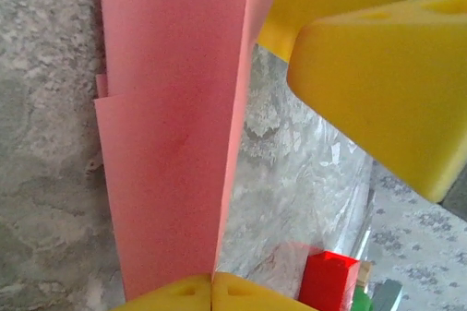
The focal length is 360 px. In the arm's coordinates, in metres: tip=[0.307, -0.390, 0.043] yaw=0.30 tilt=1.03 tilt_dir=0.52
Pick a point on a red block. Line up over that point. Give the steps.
Red block: pixel (327, 281)
Where the gripper would land: (174, 280)
Gap right in the picture ≈ 0.185 m
Gap up in the picture ≈ -0.105 m
Picture right, in the arm's axes = (cos(yaw), sin(yaw)) = (cos(0.30), sin(0.30)) = (0.955, 0.296)
Picture up, in the arm's axes = (-sin(yaw), cos(yaw)) = (-0.296, 0.955)
Move = gap right × picture right + gap up × picture up = 0.185 × (0.955, 0.296) + (-0.105) × (-0.296, 0.955) = (0.208, -0.046) m
Target = tip + move = (0.307, -0.390) + (0.208, -0.046) = (0.515, -0.436) m
Distance to move = √(0.208² + (-0.046)²) = 0.213 m
Lined up to begin with (within 0.02 m)? 0.213 ≥ 0.02, so no
